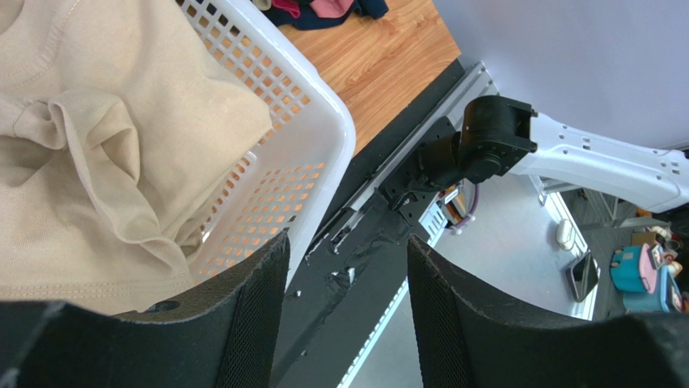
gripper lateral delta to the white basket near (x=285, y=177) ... left 5.6 centimeters
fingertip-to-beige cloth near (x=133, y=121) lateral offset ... left 13.5 centimeters
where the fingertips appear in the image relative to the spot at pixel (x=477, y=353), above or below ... above
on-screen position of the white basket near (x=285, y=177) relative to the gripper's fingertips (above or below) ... above
